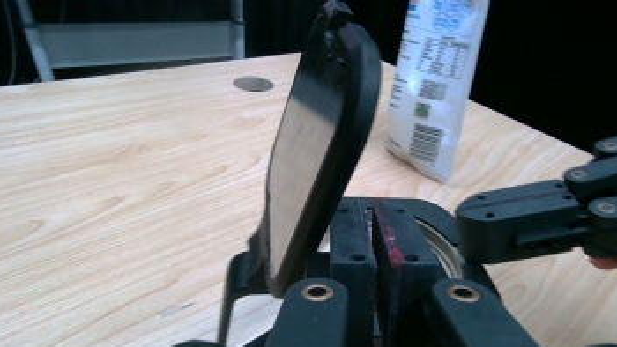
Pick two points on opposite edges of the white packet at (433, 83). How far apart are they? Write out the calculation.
Physical span ≈ 6.3 cm
Opposite edges: (395, 75), (467, 91)
Apparent span = √((467 − 395)² + (91 − 75)²) = 74 px
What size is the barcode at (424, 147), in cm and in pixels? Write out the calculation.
Physical span ≈ 2.8 cm
Opposite edges: (422, 159), (429, 128)
Apparent span = √((429 − 422)² + (159 − 128)²) = 32 px
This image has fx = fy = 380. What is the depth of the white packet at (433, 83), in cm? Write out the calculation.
Distance = focal length × physical span ÷ apparent span = 380 × 6.3 ÷ 74 = 32.4 cm
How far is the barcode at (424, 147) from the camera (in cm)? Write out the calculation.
Distance = focal length × physical span ÷ apparent span = 380 × 2.8 ÷ 32 = 33.2 cm
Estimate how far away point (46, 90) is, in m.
0.390
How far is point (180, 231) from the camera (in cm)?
25.9
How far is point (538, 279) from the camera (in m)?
0.268
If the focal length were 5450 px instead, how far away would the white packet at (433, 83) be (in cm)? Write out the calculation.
Distance = focal length × physical span ÷ apparent span = 5450 × 6.3 ÷ 74 = 464.0 cm
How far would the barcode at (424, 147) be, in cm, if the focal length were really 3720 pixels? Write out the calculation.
Distance = focal length × physical span ÷ apparent span = 3720 × 2.8 ÷ 32 = 325.5 cm
